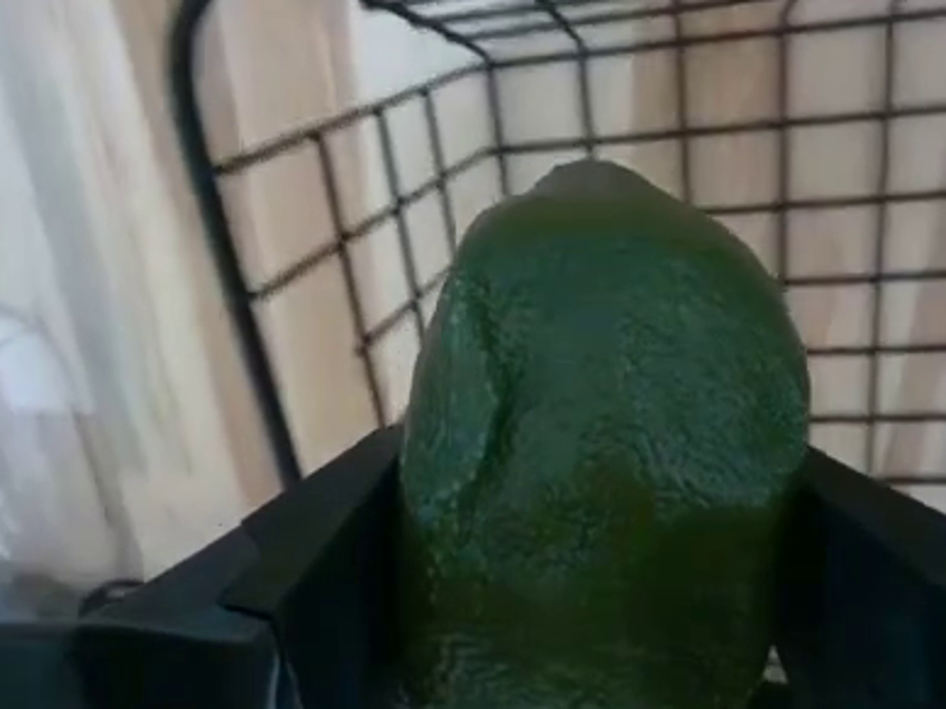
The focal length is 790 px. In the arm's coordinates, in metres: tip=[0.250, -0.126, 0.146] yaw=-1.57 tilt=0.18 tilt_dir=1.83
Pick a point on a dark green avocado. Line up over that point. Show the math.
Dark green avocado: pixel (598, 444)
Where the gripper would land: (575, 466)
Gap right in the picture ≈ 0.005 m
Gap up in the picture ≈ 0.018 m
Picture right, in the arm's axes = (cos(yaw), sin(yaw)) = (cos(-1.57), sin(-1.57)) = (0.001, -1.000)
Picture up, in the arm's axes = (-sin(yaw), cos(yaw)) = (1.000, 0.001)
Move = gap right · picture right + gap up · picture up = 0.005 · (0.001, -1.000) + 0.018 · (1.000, 0.001) = (0.018, -0.005) m
Goal = tip + move = (0.250, -0.126) + (0.018, -0.005) = (0.268, -0.131) m
Distance to move = √(0.018² + (-0.005)²) = 0.019 m
Lined up to begin with (within 0.02 m)? 0.019 < 0.02, so yes
